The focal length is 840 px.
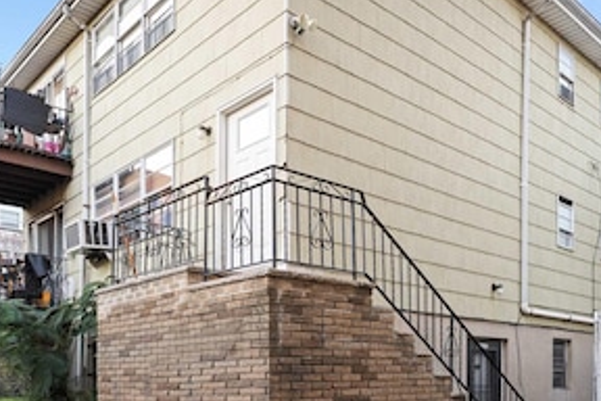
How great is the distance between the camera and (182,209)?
10587mm

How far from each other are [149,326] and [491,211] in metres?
6.14

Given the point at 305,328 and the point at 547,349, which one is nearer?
the point at 305,328

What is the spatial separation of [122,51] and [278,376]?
7886mm

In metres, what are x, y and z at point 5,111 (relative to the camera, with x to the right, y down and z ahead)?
(-5.36, -1.61, 15.07)

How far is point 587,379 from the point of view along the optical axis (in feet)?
49.3

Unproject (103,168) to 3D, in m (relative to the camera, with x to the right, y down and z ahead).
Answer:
(-3.29, -0.55, 13.97)

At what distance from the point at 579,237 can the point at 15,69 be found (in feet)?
39.0

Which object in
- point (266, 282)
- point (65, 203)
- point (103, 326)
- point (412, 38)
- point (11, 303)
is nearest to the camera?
point (266, 282)

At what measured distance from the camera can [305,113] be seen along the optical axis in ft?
30.2

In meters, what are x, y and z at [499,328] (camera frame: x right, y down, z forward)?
(2.91, 1.85, 12.61)

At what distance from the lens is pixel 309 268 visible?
8.40m

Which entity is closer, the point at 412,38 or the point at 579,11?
the point at 412,38

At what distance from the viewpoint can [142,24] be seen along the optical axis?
1271 cm

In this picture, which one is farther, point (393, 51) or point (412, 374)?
point (393, 51)

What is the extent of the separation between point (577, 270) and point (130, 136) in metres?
8.19

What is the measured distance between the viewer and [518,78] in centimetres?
1369

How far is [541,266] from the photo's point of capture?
13973mm

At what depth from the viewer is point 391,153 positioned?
10547mm

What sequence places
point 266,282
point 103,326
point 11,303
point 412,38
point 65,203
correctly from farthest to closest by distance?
point 65,203
point 11,303
point 412,38
point 103,326
point 266,282

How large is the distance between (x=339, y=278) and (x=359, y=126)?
2.83 meters

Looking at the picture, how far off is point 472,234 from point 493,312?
126 centimetres

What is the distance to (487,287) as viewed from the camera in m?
12.4
